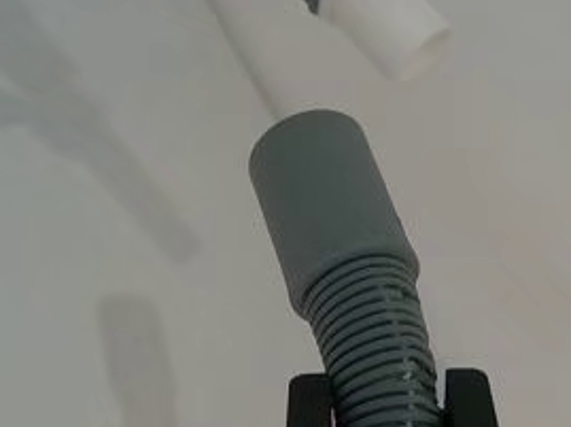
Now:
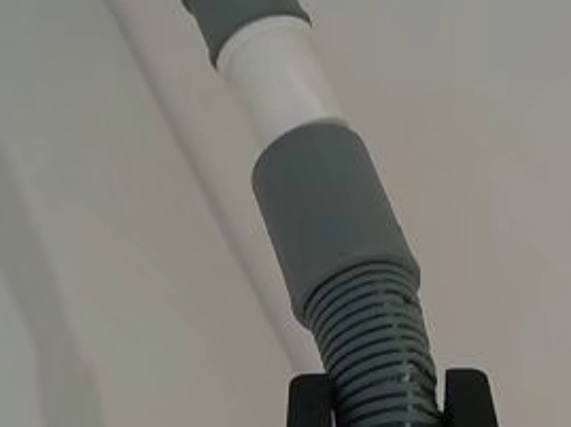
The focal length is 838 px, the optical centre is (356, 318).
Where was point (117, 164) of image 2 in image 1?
[167, 50]
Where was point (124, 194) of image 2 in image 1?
[177, 81]
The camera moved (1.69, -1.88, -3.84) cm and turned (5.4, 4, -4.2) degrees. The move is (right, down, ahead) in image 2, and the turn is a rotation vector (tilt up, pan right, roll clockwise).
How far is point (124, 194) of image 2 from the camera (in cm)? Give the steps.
In image 1: (177, 81)
Lens distortion: small
Corrected for the turn = (177, 81) rotated by (-5.4, -4, 4.2) degrees = (135, 147)
Parallax in y = 147 - 194 = -47 px
Pixels from centre = 147 - 318 = -171 px
Depth = (focal length * move down - pixels from centre * move ahead) / parallax = (838 * (-1.88) - (-171) * (-3.84)) / (-47) = (-1575.44 - 656.64) / (-47) = -2232.08 / (-47) = 47.5 cm
